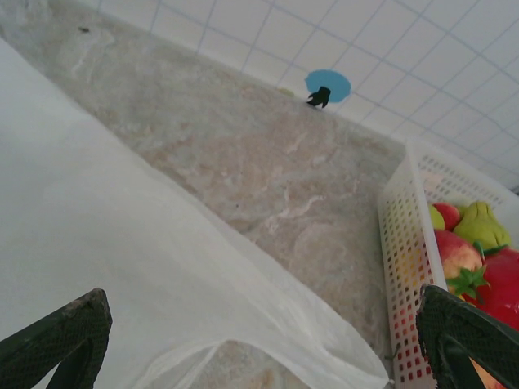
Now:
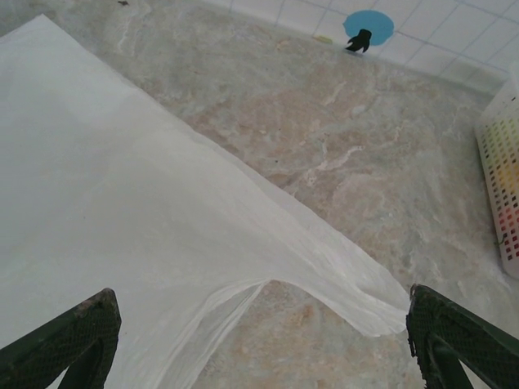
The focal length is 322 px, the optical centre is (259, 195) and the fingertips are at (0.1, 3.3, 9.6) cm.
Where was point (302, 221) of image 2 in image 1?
[265, 272]
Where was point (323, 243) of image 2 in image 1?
[287, 297]
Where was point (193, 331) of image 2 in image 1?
out of view
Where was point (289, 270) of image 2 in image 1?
[249, 329]
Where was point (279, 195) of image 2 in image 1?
[240, 243]
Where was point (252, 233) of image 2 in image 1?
[208, 284]
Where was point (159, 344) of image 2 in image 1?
out of view
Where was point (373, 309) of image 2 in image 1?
[341, 374]
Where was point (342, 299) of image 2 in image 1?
[307, 362]
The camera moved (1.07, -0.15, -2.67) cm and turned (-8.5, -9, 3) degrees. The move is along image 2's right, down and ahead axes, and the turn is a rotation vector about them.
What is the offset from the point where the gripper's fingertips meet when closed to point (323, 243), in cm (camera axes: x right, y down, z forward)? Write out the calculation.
Same point in image 1: (287, 297)
Lens distortion: small
Corrected for the turn = (287, 297) rotated by (8.5, 9, -3) degrees = (341, 246)
Parallax in x = 341 - 323 = 18 px
Pixels from centre = 341 - 259 = 82 px
Depth = (focal length * move right - pixels from centre * move ahead) / parallax = (322 * 1.07 - 82 * (-2.67)) / 18 = (344.54 - (-218.94)) / 18 = 563.48 / 18 = 31.3 cm
Right of the camera = (x - centre x) * depth / focal length = (323 - 259) * 31.3 / 322 = 6.2 cm
Down from the camera = (y - centre y) * depth / focal length = (243 - 195) * 31.3 / 322 = 4.7 cm
Offset = (right, down, depth) - fingertips = (6.2, 4.7, 31.3) - (0.1, 3.3, 9.6) = (6.1, 1.4, 21.7) cm
Between the fingers? no
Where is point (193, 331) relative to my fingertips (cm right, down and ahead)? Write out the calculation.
Same point in image 1: out of view, so can't triangulate
Depth: about 27.6 cm
Right of the camera: about -5.8 cm
Down from the camera: about 11.8 cm
Offset = (right, down, depth) - fingertips = (-5.8, 11.8, 27.6) - (0.1, 3.3, 9.6) = (-5.9, 8.5, 18.0) cm
Between the fingers? no
